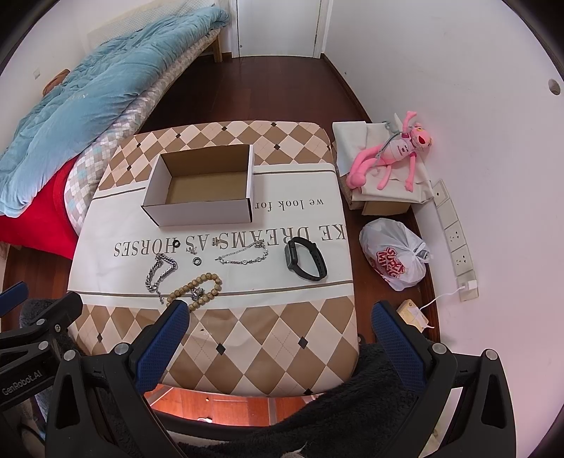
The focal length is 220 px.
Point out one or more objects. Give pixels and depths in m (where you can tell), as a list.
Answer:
- black smart band (305, 257)
- empty white cardboard box (204, 190): 0.389 m
- wooden bead bracelet (197, 287)
- thick silver chain (160, 271)
- thin silver bracelet (243, 255)
- plastic bag (395, 257): 0.638 m

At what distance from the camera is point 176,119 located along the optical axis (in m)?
1.162

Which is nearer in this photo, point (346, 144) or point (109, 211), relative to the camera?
point (109, 211)

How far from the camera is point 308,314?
1.018ft

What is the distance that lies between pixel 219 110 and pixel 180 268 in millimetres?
1274

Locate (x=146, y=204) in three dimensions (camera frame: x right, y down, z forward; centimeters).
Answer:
(-21.9, -5.8, 30.6)

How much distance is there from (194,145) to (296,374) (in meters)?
0.502

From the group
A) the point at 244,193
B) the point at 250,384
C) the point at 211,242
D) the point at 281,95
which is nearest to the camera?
the point at 250,384

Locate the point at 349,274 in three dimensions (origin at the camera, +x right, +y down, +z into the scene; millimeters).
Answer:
(113, 57, 339)

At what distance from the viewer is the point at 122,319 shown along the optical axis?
0.283 meters

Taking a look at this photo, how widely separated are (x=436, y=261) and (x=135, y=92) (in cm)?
126.1

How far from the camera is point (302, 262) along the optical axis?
34.3cm

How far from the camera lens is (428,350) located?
0.062 meters

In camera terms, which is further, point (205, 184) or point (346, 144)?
point (346, 144)

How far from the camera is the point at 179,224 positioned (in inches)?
13.94

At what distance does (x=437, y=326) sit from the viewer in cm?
63.3

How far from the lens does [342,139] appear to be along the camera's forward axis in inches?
32.62

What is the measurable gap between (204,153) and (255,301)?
273mm
